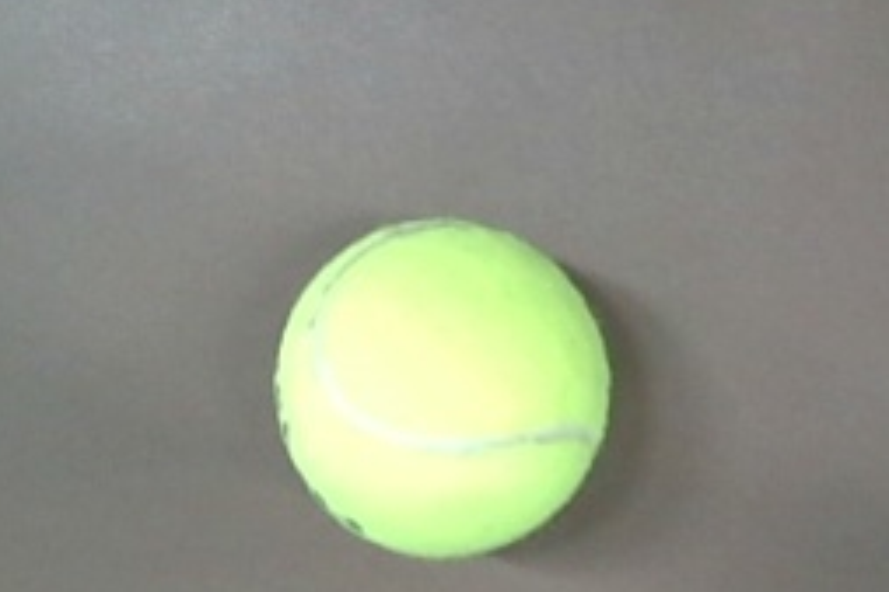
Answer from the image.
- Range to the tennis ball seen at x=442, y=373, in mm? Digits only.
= 253
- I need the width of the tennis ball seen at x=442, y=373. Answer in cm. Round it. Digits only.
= 6
